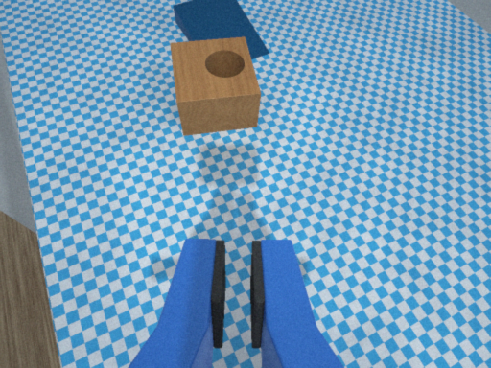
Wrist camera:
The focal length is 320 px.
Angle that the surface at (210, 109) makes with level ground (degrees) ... 90
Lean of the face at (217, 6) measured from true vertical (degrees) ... 78
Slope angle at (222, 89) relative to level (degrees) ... 0
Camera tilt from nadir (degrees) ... 29
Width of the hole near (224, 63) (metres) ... 0.036
